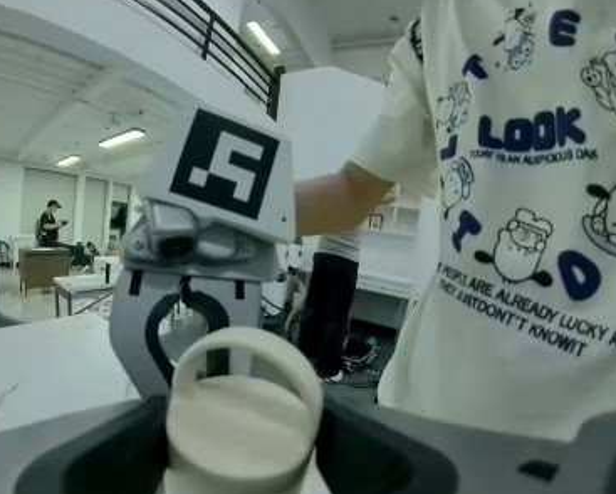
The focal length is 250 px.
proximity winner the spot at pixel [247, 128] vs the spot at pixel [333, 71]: spot at pixel [247, 128]
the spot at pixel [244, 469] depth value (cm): 5.8
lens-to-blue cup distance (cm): Not in frame.
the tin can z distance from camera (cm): Tin can not found.
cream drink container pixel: [237, 459]
